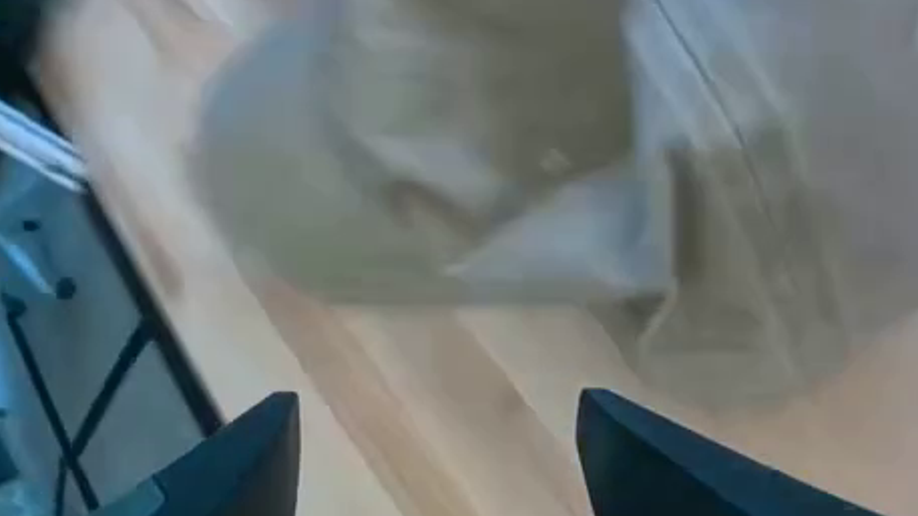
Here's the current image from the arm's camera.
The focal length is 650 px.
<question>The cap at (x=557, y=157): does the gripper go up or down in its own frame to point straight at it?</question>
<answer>Shift up.</answer>
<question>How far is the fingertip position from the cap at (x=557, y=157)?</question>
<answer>Distance is 152 millimeters.</answer>
